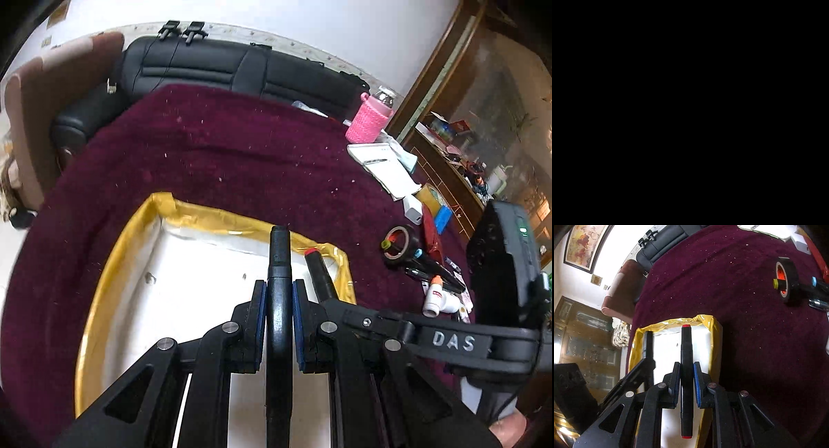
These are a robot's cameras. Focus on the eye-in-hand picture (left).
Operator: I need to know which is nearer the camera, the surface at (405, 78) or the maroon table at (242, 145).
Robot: The maroon table at (242, 145).
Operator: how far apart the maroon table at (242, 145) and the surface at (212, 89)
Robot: 290 millimetres.
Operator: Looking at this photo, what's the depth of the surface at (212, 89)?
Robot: 435 millimetres.
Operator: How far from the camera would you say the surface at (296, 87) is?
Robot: 1103 millimetres.
